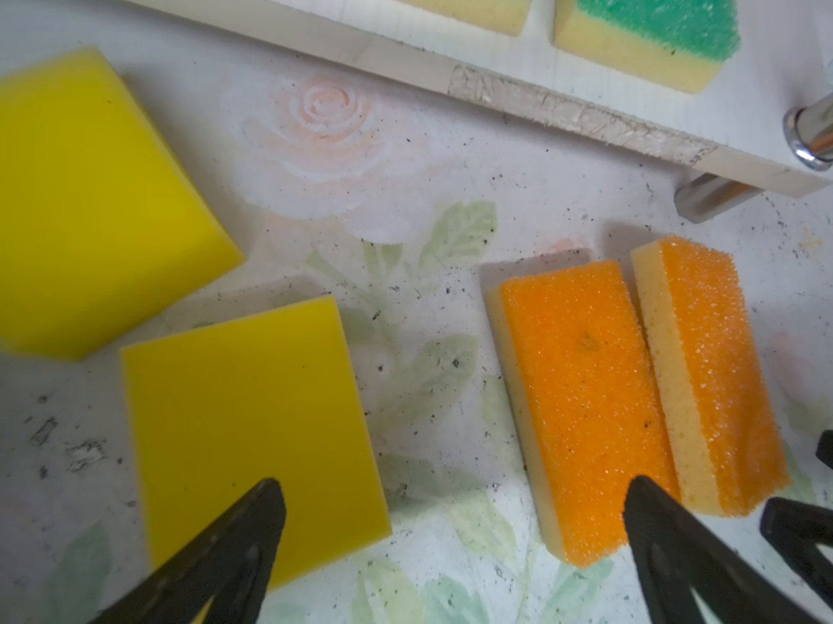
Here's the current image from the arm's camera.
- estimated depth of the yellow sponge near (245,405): 12.2 cm
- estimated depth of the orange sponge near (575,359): 16.5 cm
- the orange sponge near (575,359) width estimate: 7.1 cm
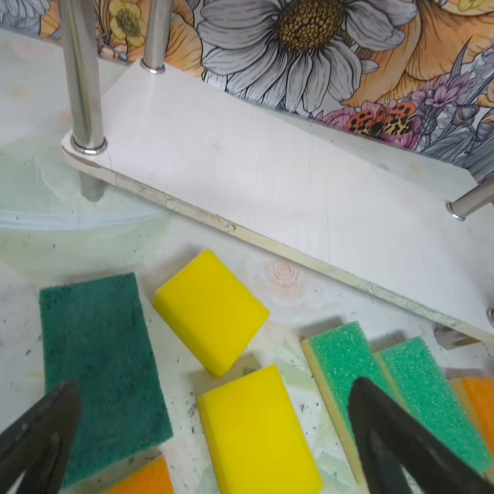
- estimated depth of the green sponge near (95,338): 19.4 cm
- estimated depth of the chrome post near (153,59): 33.4 cm
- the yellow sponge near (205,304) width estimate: 8.4 cm
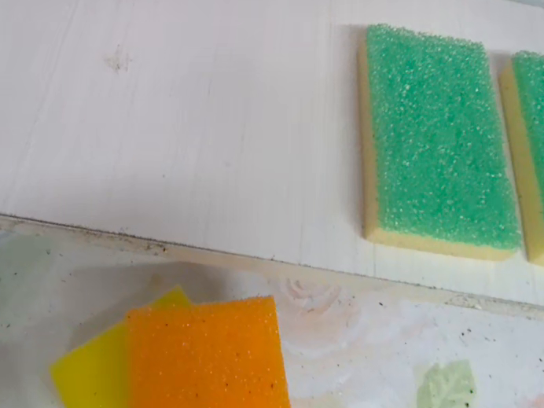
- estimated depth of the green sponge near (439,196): 24.5 cm
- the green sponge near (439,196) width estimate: 7.3 cm
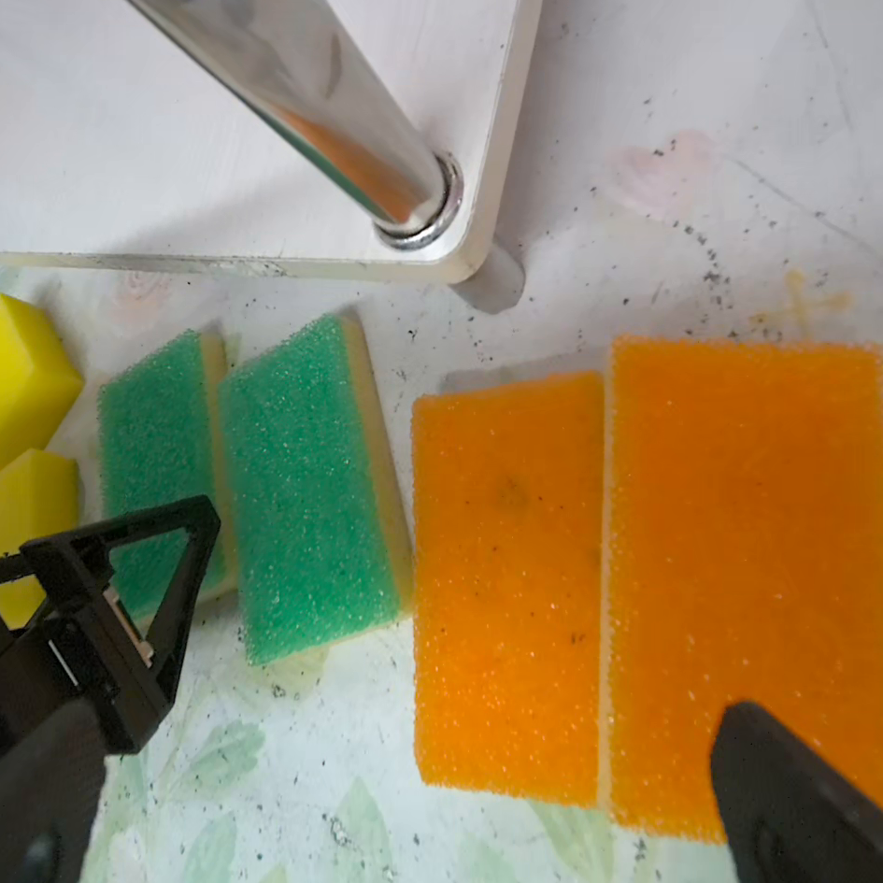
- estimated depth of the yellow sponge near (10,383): 35.6 cm
